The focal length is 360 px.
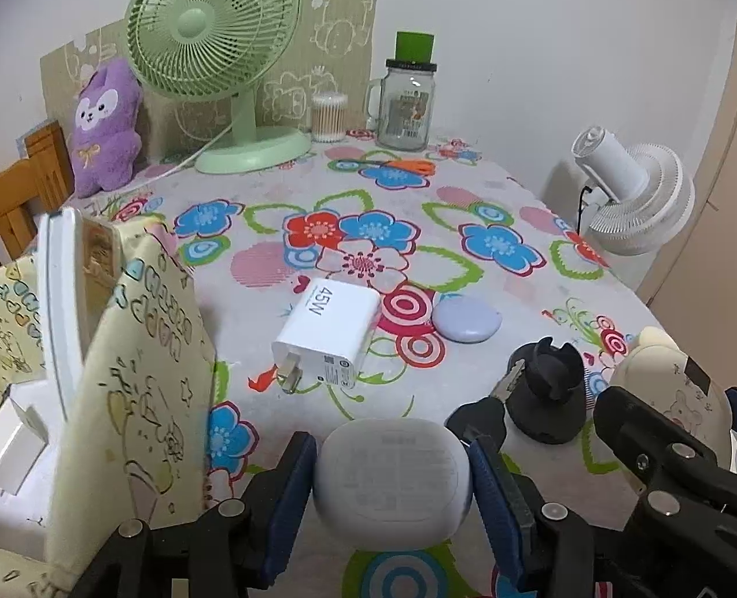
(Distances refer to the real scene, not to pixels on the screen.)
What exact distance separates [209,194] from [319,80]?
0.302 meters

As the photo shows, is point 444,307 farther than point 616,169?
No

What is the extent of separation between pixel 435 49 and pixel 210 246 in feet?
1.712

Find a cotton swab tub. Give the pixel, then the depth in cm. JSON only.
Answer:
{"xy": [328, 117], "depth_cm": 49.8}

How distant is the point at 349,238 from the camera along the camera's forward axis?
30.2 cm

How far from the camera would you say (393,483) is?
9.5 centimetres

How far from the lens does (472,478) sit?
9.7 centimetres

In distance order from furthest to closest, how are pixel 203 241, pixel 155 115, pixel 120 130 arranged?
pixel 155 115
pixel 120 130
pixel 203 241

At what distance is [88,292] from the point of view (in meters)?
0.100

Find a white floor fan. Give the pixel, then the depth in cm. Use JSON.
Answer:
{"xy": [634, 200], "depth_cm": 55.1}

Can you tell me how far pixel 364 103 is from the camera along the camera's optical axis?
0.564 meters

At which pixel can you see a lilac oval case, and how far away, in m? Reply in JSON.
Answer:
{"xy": [467, 319], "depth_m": 0.221}

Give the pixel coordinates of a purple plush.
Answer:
[103,125]

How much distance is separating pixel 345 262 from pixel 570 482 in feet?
0.712

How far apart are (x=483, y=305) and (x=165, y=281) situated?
189 millimetres

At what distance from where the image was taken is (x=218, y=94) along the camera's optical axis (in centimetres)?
34.9

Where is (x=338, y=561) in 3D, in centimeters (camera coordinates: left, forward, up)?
(1.5, 12.0, -11.0)

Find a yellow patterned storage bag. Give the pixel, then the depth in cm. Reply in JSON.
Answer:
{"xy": [137, 398], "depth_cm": 9.3}

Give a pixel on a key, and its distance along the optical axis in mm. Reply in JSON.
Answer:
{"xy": [478, 421], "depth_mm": 169}

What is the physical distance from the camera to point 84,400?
6.9 centimetres

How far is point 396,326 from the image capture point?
0.741ft

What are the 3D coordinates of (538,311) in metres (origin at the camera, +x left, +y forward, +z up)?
(-0.127, 0.245, -0.006)

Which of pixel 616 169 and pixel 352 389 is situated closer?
pixel 352 389
